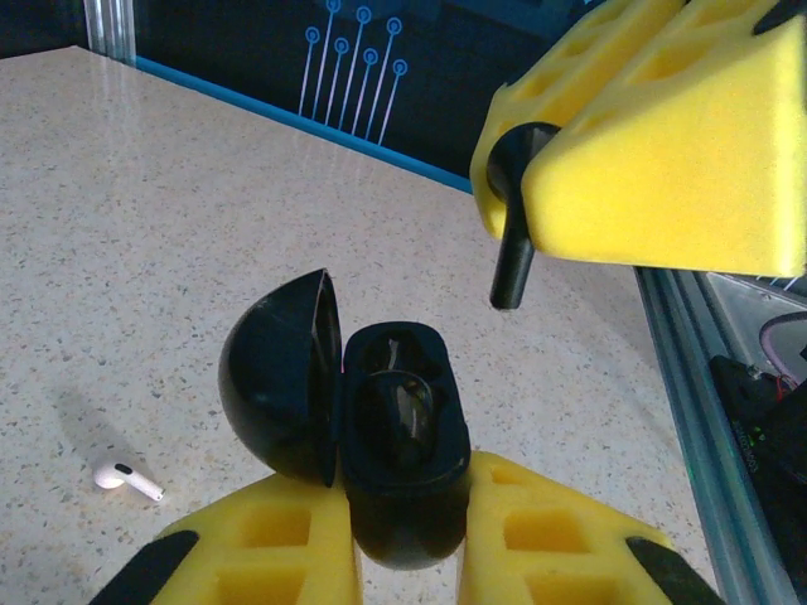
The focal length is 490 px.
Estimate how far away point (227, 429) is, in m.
0.26
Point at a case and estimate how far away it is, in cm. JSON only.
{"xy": [396, 441], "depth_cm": 6.9}
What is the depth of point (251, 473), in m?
0.24
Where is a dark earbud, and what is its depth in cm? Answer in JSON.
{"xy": [512, 259], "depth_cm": 8.1}
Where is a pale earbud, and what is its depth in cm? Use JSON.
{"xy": [126, 480], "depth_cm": 21.3}
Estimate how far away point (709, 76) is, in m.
0.06
